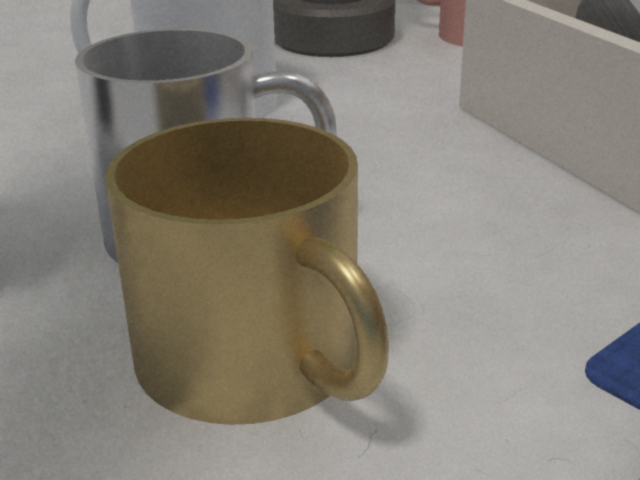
**Question:** how big is the mug at (x=245, y=280) lengthwise
Give it in m.
**Answer:** 0.115 meters

**Question:** Before I do anything, I need to know how wide the mug at (x=245, y=280) is. Give it in m.
**Answer:** 0.081 meters

